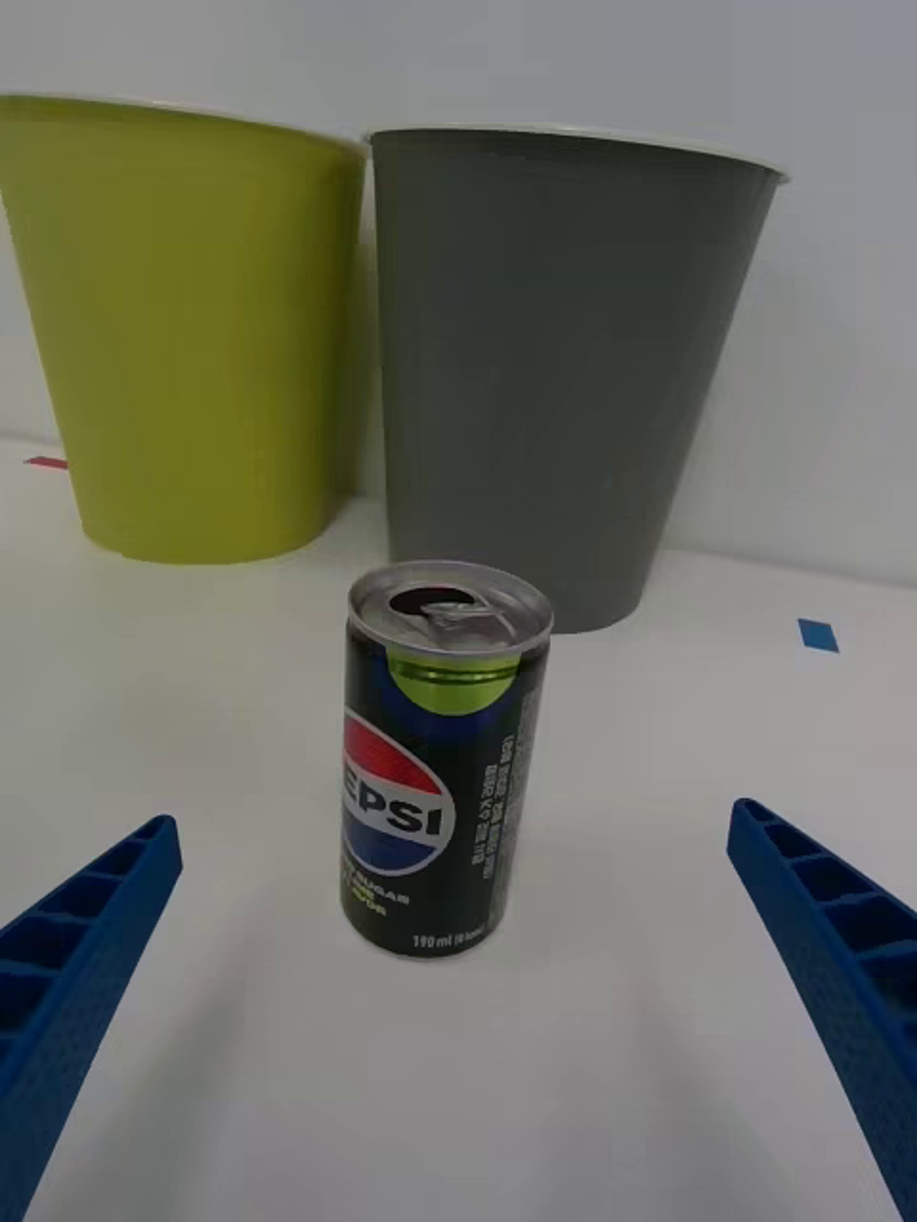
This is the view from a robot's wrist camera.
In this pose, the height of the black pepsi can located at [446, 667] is 4.0 in.
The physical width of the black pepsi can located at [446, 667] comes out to 1.9 in.
